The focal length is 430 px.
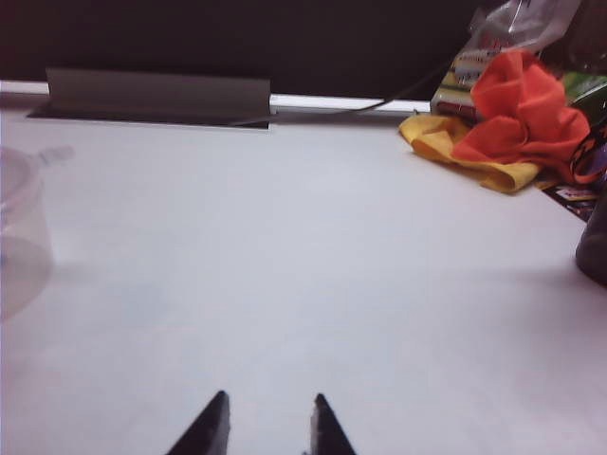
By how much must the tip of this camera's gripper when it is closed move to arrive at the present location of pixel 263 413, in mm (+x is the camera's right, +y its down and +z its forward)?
(-18, 72, 155)

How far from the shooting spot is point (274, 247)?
40.1 cm

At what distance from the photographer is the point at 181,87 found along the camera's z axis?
2.409ft

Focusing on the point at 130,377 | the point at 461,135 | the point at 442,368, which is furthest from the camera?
the point at 461,135

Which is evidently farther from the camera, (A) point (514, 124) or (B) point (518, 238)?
(A) point (514, 124)

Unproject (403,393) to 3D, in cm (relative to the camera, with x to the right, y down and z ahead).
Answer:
(5.9, 10.4, 26.9)

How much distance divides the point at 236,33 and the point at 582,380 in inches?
26.33

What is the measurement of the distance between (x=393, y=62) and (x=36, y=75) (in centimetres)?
61.4

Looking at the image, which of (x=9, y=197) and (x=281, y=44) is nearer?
(x=9, y=197)

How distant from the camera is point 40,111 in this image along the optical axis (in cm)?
69.4

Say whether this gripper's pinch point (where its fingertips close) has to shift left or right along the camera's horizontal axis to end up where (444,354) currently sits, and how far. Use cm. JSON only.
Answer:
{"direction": "right", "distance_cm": 10.3}

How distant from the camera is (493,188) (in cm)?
54.1

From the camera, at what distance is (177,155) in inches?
22.51

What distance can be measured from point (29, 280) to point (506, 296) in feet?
1.259

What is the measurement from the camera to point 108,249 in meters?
0.382

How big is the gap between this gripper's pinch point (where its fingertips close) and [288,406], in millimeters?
175

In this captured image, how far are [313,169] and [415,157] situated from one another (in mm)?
160

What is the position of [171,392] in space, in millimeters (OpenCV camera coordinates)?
(-83, 100, 260)

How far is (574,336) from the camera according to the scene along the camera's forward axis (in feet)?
1.060

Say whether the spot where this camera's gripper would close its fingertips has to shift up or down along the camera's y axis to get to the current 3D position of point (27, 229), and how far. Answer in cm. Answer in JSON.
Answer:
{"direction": "up", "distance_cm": 3.4}

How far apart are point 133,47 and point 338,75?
347mm

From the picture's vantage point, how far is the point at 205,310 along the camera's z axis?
0.323 meters

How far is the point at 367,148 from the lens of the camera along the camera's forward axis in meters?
0.639

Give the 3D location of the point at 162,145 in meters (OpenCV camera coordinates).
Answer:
(-0.204, -0.112, 0.602)

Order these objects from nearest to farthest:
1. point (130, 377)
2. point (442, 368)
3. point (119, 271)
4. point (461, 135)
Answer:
1. point (130, 377)
2. point (442, 368)
3. point (119, 271)
4. point (461, 135)

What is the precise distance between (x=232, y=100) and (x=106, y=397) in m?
0.588

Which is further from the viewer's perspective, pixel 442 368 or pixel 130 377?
pixel 442 368
